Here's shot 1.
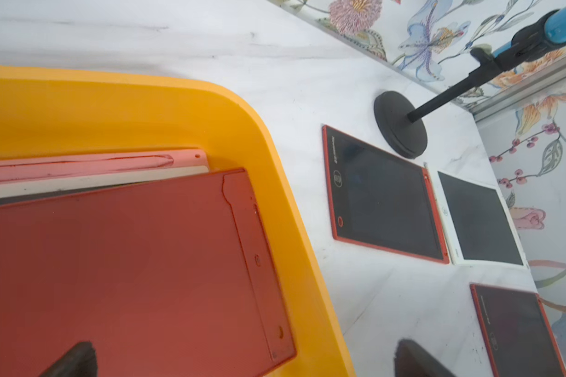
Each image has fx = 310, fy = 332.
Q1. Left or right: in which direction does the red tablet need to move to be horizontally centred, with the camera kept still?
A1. Right.

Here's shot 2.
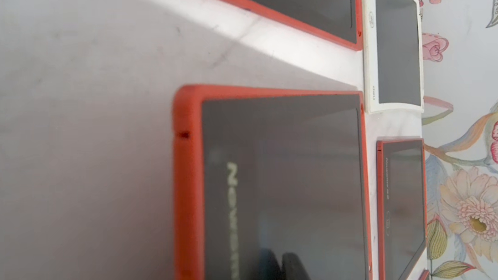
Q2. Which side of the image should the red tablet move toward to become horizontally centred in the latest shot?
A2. Left.

